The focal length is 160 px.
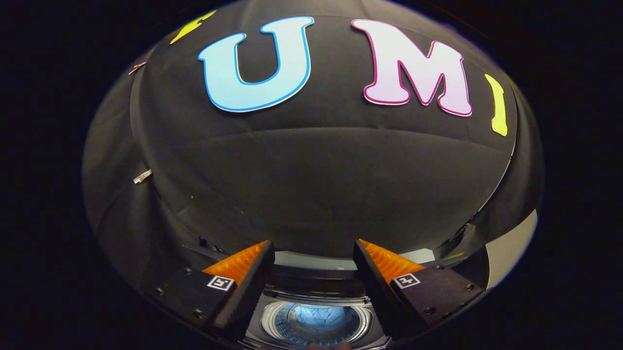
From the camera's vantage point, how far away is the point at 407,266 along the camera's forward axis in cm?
8.0

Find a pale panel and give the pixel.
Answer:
[511,248]

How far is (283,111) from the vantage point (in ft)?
1.08

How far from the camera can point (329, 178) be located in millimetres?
424

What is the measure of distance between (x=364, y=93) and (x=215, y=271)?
396mm

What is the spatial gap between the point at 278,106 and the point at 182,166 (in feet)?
1.47

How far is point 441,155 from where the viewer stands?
0.34 meters

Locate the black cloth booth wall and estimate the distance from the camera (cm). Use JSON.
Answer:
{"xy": [311, 175], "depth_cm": 42.2}

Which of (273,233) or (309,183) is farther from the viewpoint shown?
(273,233)

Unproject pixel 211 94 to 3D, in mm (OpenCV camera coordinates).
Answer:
(-261, -243, 302)

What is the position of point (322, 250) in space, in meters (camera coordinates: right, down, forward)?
(0.052, 0.417, 0.690)

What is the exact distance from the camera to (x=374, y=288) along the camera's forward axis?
0.240 feet

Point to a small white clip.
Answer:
(142, 176)

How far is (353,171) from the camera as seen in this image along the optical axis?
15.86 inches

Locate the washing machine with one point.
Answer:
(315, 280)

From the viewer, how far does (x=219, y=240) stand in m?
0.77

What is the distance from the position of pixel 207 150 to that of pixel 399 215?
2.225ft

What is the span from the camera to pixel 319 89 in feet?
0.97

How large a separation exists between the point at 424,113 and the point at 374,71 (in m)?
0.16

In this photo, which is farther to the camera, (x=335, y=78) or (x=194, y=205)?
(x=194, y=205)

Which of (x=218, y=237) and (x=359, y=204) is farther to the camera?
(x=218, y=237)
